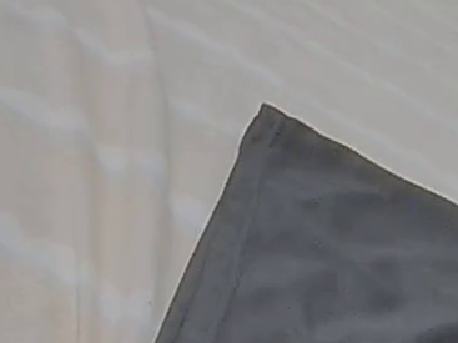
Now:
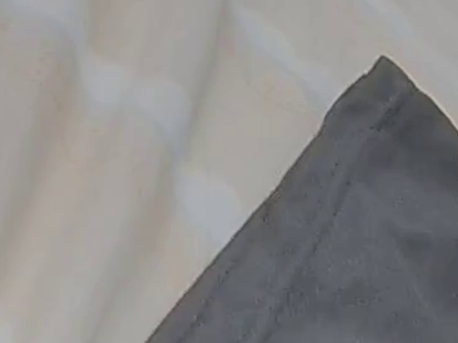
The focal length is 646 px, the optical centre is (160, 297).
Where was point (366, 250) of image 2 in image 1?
[283, 213]
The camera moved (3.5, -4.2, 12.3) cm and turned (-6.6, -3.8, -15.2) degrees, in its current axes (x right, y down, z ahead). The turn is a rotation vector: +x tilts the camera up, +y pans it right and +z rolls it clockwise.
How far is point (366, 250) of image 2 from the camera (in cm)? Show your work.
Match in image 1: (283, 213)
Lens distortion: too large to triangulate
Depth ≈ 17.7 cm
